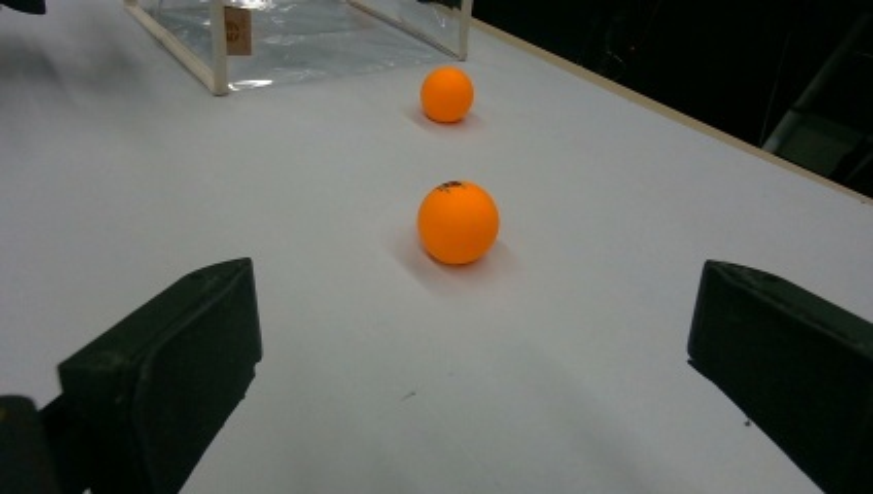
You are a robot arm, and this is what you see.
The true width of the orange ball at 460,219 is 0.036 m.
